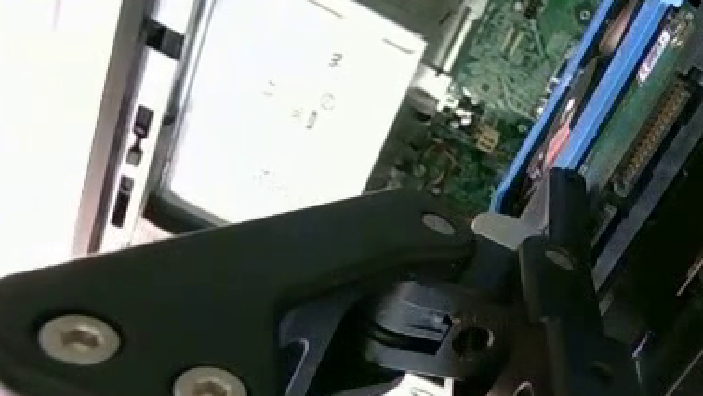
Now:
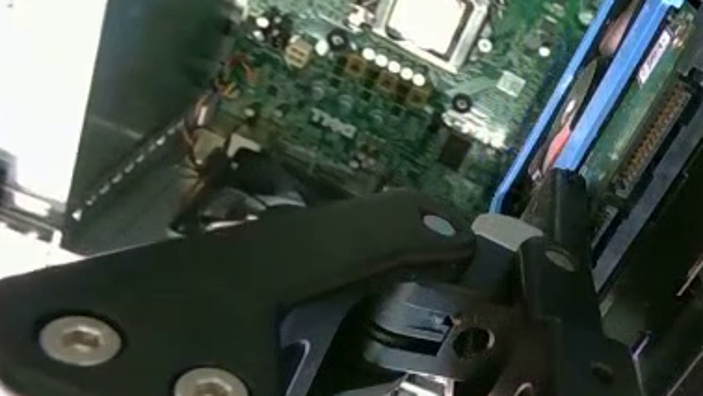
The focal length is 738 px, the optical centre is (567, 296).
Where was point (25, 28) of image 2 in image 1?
[317, 144]
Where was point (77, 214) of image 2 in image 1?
hidden
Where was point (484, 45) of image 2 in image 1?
hidden
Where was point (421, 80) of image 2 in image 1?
hidden
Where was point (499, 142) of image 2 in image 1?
hidden
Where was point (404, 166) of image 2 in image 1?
hidden
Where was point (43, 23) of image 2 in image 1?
[333, 140]
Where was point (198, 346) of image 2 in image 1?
on the gripper
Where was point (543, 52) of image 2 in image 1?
out of view
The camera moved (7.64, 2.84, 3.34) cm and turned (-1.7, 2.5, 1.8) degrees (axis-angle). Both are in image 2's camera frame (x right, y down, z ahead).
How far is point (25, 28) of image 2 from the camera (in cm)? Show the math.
In image 1: (317, 144)
Lens distortion: too large to triangulate
Depth by eye ≈ 26.0 cm
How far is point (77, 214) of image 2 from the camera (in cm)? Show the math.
In image 1: hidden, so can't triangulate
Depth by eye ≈ 31.3 cm
